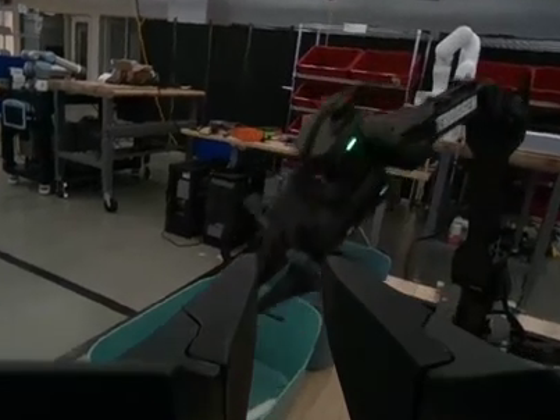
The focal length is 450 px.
> Camera distance of the point at (42, 39)? Tell me briefly.
About 4.86m.
> please estimate depth for the point at (66, 230)
Tell me briefly.
Roughly 3.23m.
> Straight-line distance, the point at (136, 77) to the point at (498, 270)? Tell me briefly.
Just about 3.94m.
> how about the point at (182, 168), is it farther than 4.5m from the camera
nope
> Which is closer: the point at (541, 301), the point at (542, 9)? Tell me briefly.
Looks like the point at (541, 301).
